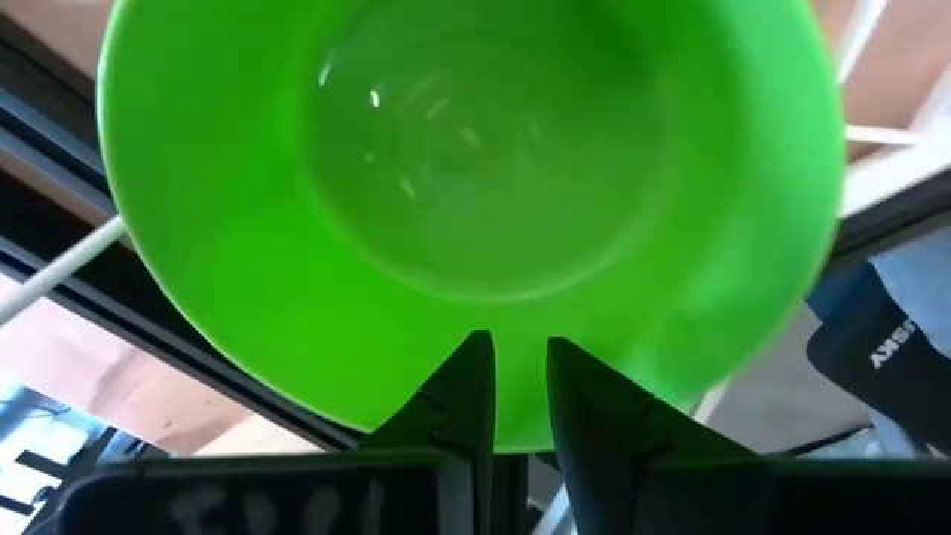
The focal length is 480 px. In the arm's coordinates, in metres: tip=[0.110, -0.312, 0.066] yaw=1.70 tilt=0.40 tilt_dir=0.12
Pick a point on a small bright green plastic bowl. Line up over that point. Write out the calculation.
Small bright green plastic bowl: pixel (413, 171)
Spot straight below the gripper: (516, 260)
Offset right in the picture ≈ -0.027 m
Offset up in the picture ≈ 0.022 m
Picture right, in the arm's axes = (cos(yaw), sin(yaw)) = (cos(1.70), sin(1.70)) = (-0.129, 0.992)
Picture up, in the arm's axes = (-sin(yaw), cos(yaw)) = (-0.992, -0.129)
Move = offset right * picture right + offset up * picture up = -0.027 * (-0.129, 0.992) + 0.022 * (-0.992, -0.129) = (-0.018, -0.030) m
Goal = tip + move = (0.110, -0.312) + (-0.018, -0.030) = (0.092, -0.342) m
Length of the move = sqrt((-0.018)^2 + (-0.030)^2) = 0.035 m
Lined up before the move (within 0.02 m)? 0.035 >= 0.02, so no
